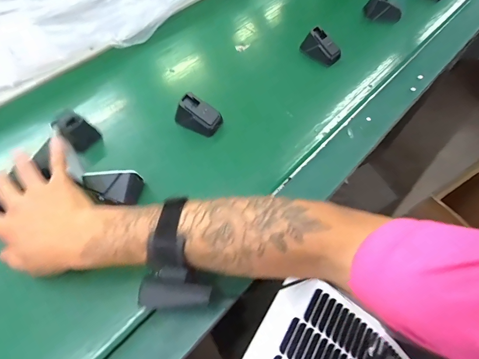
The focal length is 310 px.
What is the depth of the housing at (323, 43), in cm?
55.3
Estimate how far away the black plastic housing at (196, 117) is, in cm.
46.9
